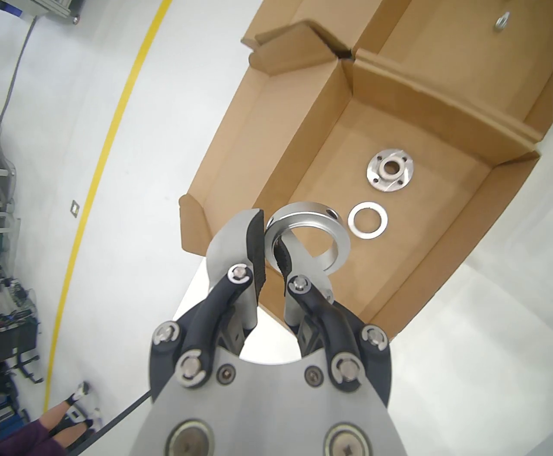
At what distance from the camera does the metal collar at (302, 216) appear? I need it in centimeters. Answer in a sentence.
In this image, the depth of the metal collar at (302, 216) is roughly 11.3 cm.
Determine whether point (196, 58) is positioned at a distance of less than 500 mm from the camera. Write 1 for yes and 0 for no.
0
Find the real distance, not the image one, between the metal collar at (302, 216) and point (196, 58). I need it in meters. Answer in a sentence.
In the real scene, the metal collar at (302, 216) and point (196, 58) are separated by 1.533 m, point to point.
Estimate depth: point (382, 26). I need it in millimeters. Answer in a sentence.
From the viewpoint of this photo, point (382, 26) is 241 mm away.
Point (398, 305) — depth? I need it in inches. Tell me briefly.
Point (398, 305) lies at roughly 10.1 in from the camera.
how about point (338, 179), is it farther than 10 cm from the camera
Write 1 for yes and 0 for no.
1
